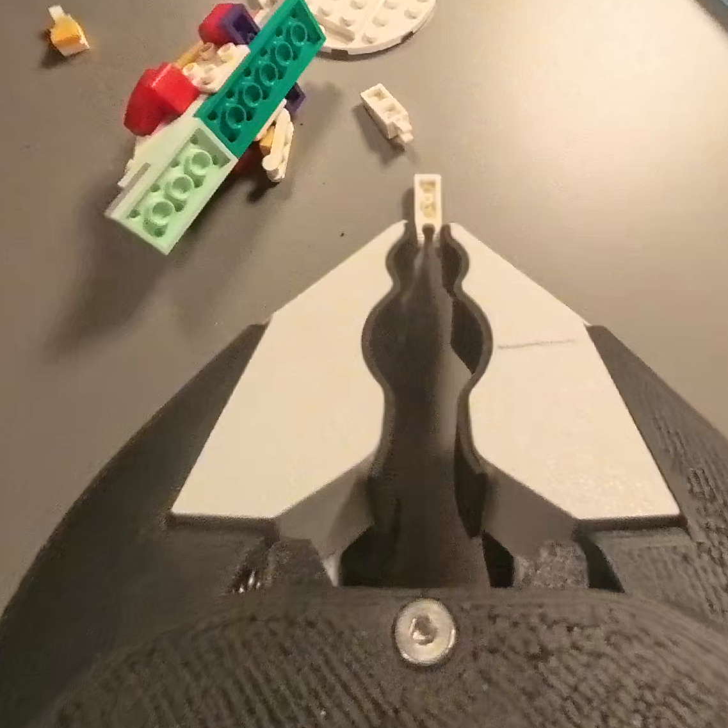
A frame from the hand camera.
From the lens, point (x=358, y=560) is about 0.141 metres away.
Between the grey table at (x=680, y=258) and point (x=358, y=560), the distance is 0.127 metres.
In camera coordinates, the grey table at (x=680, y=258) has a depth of 0.146 metres.
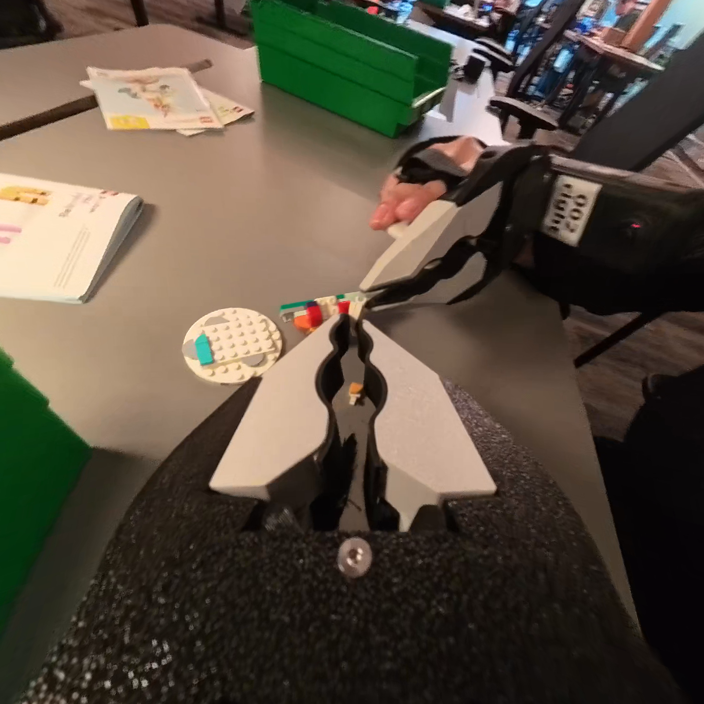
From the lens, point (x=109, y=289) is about 0.215 metres away.
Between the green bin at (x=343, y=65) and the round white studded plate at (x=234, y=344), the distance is 0.493 metres.
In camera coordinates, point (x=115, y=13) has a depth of 2.842 metres.
